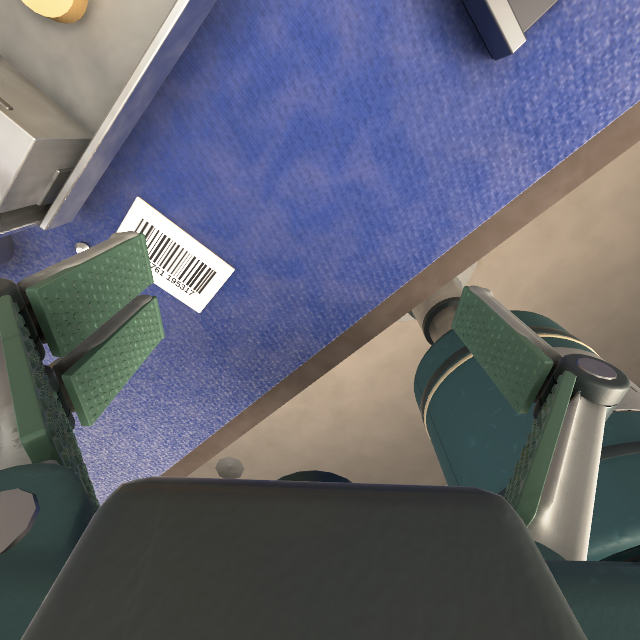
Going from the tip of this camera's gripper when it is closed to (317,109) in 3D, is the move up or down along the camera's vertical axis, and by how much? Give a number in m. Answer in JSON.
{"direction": "up", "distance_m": 0.213}

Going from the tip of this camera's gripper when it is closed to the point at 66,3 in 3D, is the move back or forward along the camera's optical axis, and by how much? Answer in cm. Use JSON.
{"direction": "forward", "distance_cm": 10.0}

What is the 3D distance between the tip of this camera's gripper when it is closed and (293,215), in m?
0.253

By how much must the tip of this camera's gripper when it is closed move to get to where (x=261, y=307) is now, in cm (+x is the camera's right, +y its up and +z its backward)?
(-7.9, 0.6, -28.7)

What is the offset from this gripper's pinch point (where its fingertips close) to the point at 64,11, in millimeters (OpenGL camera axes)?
(-216, 255, -102)

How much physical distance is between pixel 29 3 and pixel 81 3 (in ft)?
0.132

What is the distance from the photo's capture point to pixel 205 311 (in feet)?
1.524

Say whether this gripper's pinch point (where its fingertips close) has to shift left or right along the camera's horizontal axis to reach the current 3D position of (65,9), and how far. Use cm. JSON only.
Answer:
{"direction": "left", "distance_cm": 21.4}

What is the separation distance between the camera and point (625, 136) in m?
0.372

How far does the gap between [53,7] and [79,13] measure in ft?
0.062

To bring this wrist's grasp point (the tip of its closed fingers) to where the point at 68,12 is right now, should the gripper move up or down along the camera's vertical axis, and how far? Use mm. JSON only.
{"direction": "up", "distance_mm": 256}

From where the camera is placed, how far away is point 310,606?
18mm

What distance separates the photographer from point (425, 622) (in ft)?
0.057

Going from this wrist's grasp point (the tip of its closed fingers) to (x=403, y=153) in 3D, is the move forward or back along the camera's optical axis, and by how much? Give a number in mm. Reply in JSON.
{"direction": "forward", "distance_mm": 189}

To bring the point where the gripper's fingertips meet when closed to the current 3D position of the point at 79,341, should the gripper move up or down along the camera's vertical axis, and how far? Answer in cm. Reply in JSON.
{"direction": "down", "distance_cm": 2.0}

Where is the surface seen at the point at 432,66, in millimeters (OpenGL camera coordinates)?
(114, 257, -325)

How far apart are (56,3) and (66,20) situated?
0.046 ft

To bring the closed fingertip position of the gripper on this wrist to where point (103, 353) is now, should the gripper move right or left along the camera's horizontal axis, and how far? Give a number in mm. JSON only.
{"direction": "left", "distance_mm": 84}

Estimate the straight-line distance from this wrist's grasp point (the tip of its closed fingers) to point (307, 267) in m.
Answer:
0.264

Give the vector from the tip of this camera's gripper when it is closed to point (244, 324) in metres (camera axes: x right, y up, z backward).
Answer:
(-0.107, -0.019, -0.301)
